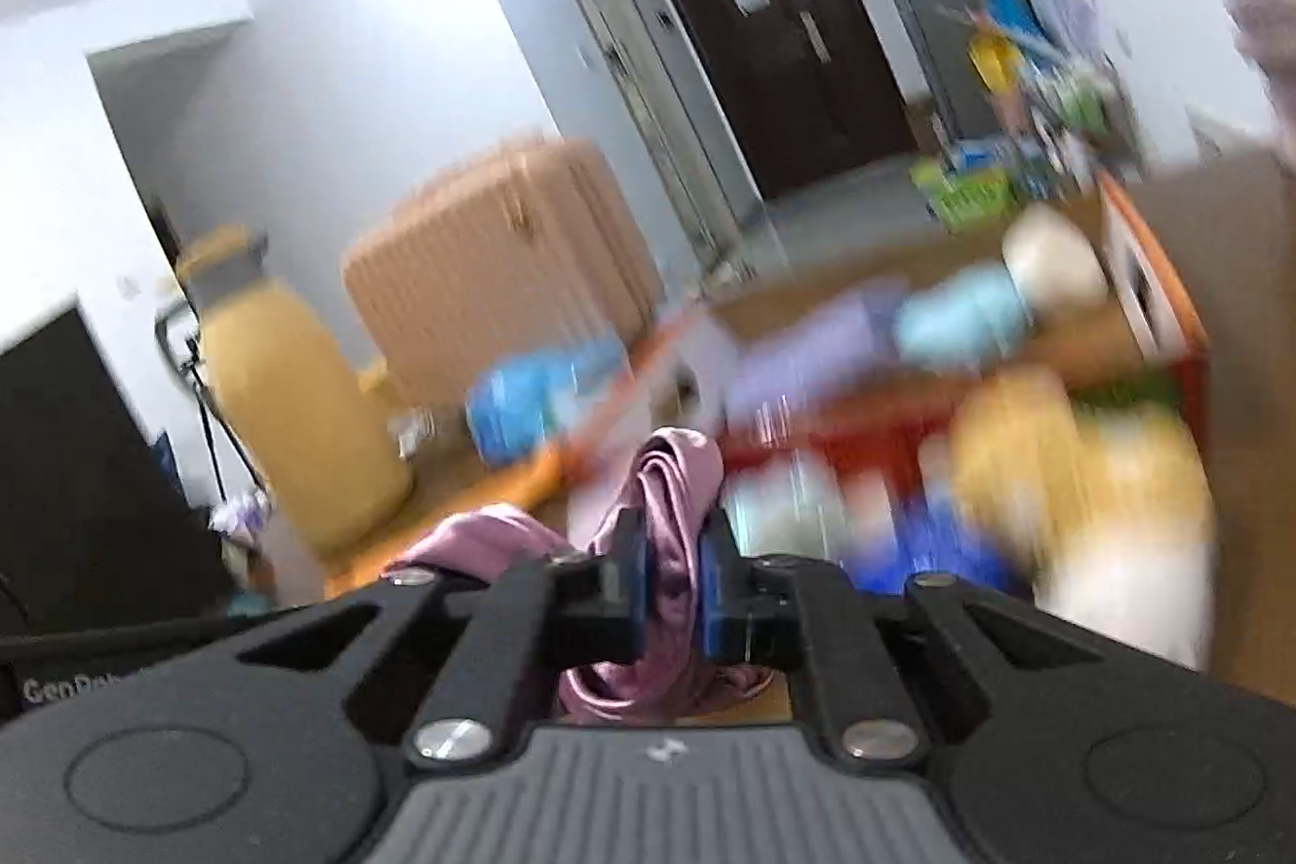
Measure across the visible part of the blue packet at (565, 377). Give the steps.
Actual span ≈ 16.4 cm
Edge pixels: (470, 434), (623, 344)
Span in the image = √((623 − 470)² + (434 − 344)²) = 178 px
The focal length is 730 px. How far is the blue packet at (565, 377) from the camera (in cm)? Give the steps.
Depth = focal length × actual span / span in the image = 730 × 16.4 / 178 = 67.3 cm
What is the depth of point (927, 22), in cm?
263.5
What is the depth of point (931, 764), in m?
0.055
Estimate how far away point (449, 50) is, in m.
2.795
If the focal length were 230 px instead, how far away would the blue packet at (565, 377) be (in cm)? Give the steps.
Depth = focal length × actual span / span in the image = 230 × 16.4 / 178 = 21.2 cm
